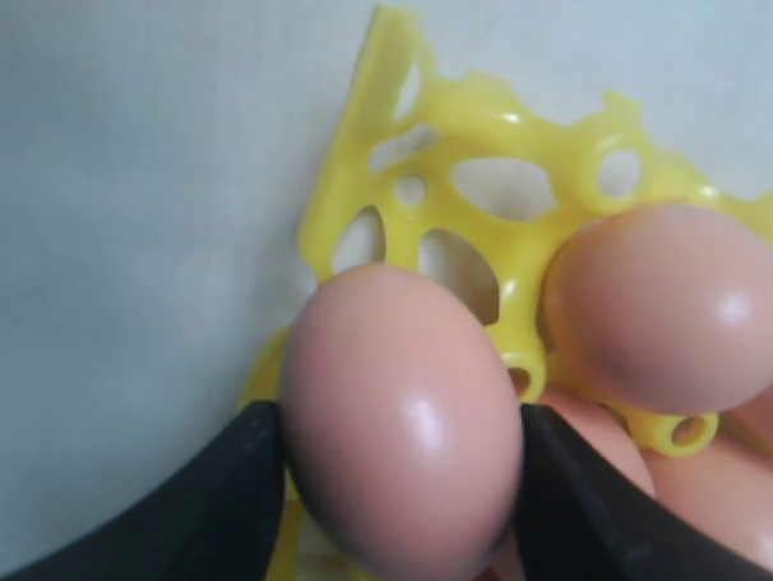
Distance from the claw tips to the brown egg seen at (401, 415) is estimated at 28 mm.
